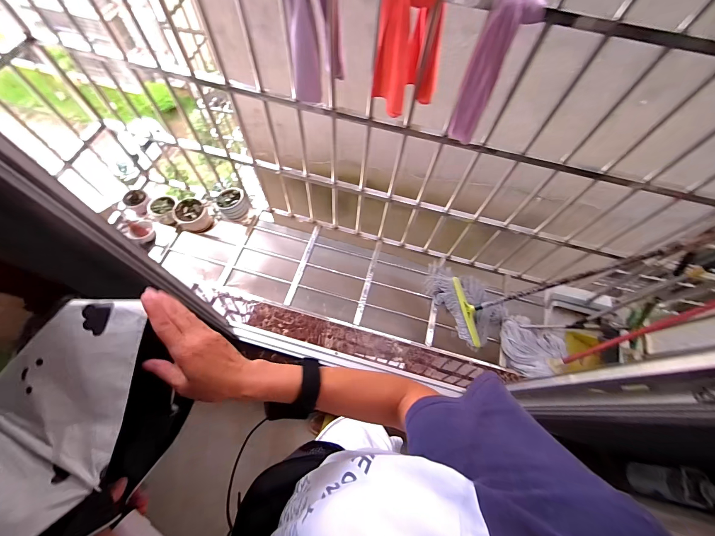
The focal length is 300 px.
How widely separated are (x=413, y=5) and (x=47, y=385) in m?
0.873

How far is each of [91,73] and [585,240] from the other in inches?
76.93

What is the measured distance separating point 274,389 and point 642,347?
1.796 metres

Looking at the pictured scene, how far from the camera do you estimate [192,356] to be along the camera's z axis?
1.052ft

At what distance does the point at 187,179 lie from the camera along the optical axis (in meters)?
1.597

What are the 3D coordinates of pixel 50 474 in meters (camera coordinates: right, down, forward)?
(-0.293, 0.197, 0.290)

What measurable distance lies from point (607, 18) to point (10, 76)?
5.633 feet

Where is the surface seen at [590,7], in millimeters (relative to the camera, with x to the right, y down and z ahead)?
(444, -497, 580)

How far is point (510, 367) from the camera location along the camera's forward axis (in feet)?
4.250

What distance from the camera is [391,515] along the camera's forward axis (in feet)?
0.707

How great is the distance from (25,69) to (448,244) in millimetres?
1730

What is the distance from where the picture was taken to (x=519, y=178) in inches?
39.10

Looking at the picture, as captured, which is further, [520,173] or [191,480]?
[191,480]

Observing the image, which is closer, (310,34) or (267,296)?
(310,34)

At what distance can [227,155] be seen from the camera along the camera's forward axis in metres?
1.291

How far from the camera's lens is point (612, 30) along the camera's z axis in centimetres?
60.5

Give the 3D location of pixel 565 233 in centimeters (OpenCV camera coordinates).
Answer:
(79.6, -13.3, 116.7)

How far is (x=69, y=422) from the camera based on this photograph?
0.308 meters

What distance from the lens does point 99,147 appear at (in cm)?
136.7

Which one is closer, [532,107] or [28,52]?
[532,107]

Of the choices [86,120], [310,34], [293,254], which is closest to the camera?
[310,34]

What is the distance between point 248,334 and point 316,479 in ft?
2.911

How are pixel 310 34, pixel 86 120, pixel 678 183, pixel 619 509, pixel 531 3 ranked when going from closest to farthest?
pixel 619 509 < pixel 531 3 < pixel 310 34 < pixel 678 183 < pixel 86 120
